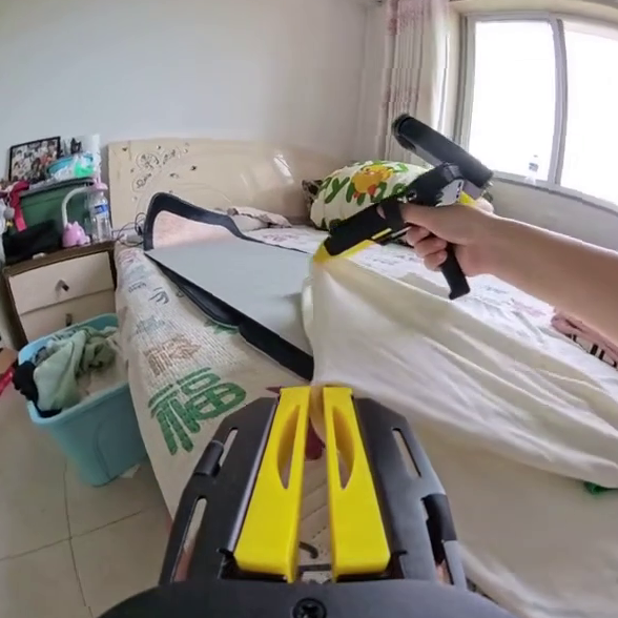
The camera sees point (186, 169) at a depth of 6.0 ft.
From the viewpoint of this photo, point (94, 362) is 2.3 ft away.
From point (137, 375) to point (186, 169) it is 6.2 ft.
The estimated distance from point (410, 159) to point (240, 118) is 4.2 ft.
